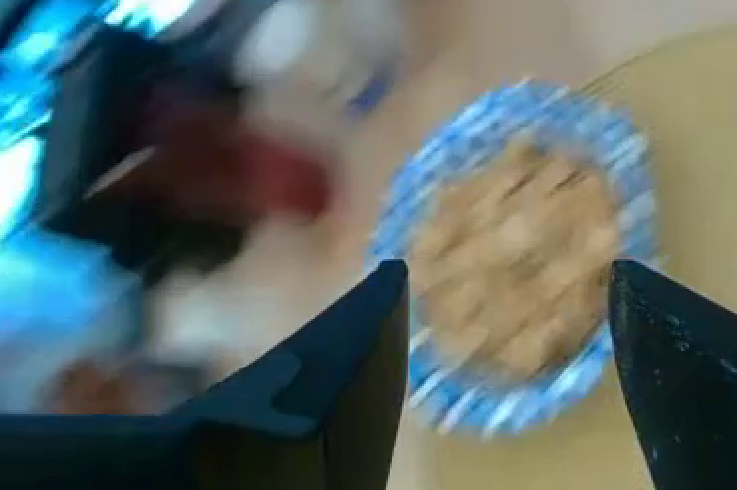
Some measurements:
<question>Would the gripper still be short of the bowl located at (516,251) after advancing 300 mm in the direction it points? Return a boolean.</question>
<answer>False</answer>
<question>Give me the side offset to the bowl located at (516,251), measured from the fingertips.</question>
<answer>Right by 26 mm</answer>
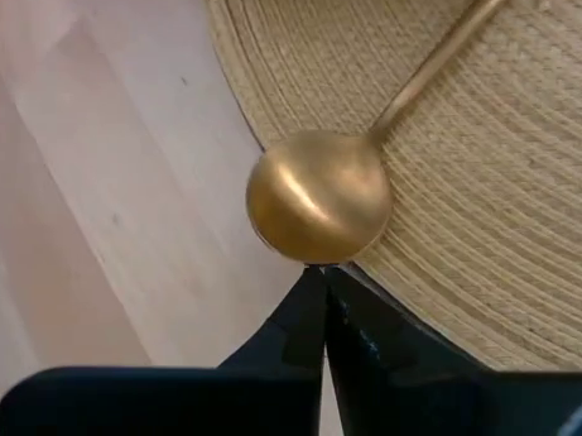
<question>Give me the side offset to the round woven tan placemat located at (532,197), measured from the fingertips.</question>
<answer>Right by 56 mm</answer>
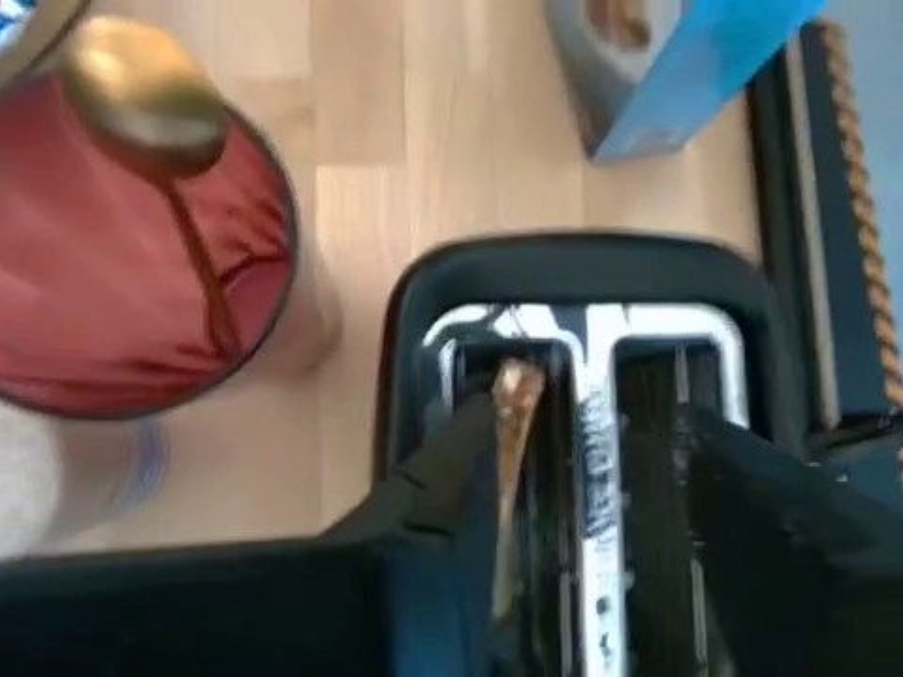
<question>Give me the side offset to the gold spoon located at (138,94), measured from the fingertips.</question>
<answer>Left by 109 mm</answer>
